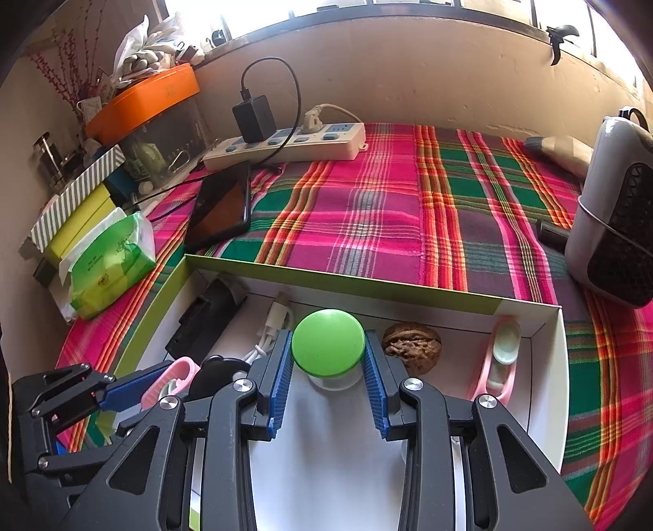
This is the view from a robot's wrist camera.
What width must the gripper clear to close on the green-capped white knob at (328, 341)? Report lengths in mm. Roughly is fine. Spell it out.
Thirty-two millimetres.
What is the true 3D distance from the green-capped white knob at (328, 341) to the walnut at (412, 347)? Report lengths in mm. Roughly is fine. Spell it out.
Thirty-eight millimetres.
